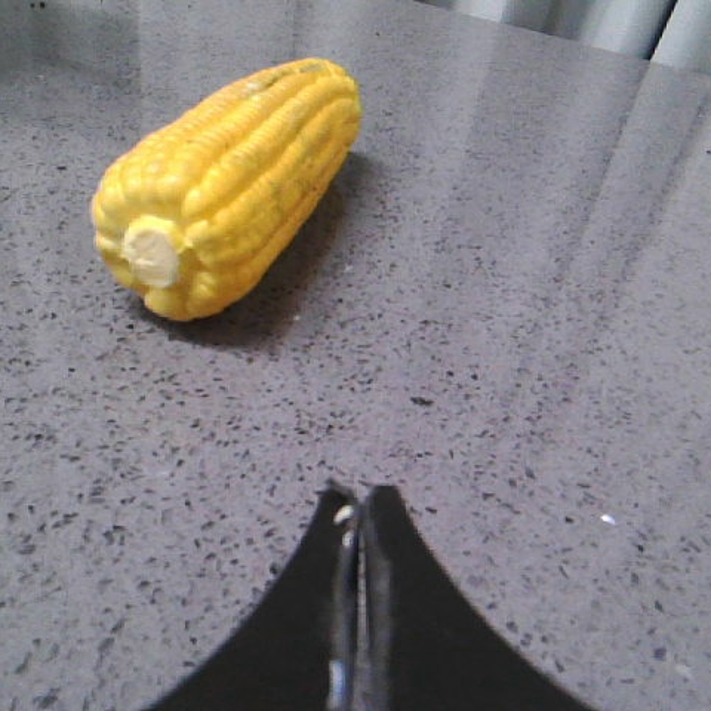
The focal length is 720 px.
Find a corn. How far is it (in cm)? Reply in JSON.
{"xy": [197, 208], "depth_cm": 18.4}
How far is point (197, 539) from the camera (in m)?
0.16
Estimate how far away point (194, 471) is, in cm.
17.2
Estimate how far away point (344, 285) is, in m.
0.25
